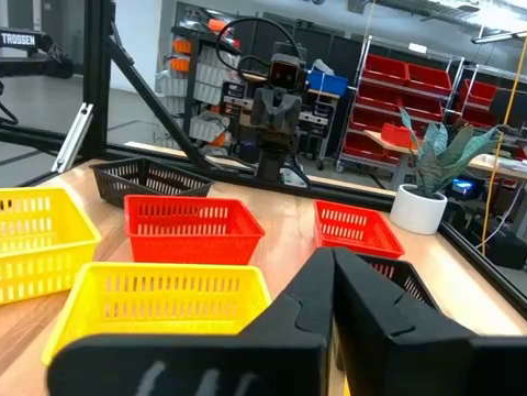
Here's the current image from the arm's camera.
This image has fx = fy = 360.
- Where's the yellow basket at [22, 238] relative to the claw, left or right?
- Left, judging by the image.
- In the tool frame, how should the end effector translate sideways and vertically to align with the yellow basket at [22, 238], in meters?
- Move 0.317 m left and 0.124 m down.
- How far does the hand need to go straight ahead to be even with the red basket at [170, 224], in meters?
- Roughly 0.330 m ahead of the tips.
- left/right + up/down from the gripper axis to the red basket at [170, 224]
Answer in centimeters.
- It's 17.3 cm left and 13.8 cm down in the gripper's frame.
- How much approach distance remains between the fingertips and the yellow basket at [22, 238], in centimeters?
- The yellow basket at [22, 238] is 26.1 cm ahead.
